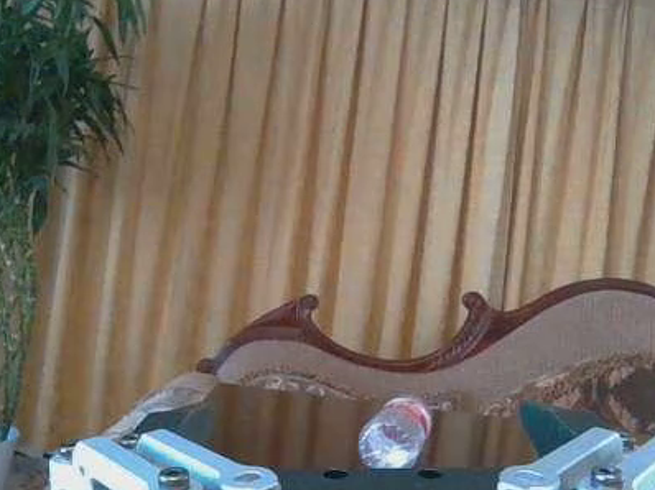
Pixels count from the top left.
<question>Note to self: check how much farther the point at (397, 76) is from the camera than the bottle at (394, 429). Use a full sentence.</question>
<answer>The extra depth of the point at (397, 76) over the bottle at (394, 429) is 6.9 ft.</answer>
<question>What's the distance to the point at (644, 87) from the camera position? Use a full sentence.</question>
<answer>Along the camera's viewing axis, the point at (644, 87) is 9.1 ft out.</answer>
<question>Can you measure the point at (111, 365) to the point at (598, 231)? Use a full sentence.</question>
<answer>The distance of the point at (111, 365) from the point at (598, 231) is about 7.0 ft.</answer>
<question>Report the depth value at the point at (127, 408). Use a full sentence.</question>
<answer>From the lens, the point at (127, 408) is about 8.5 ft away.</answer>
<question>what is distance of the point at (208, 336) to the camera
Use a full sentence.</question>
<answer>The estimated depth of the point at (208, 336) from the camera is 9.0 ft.</answer>
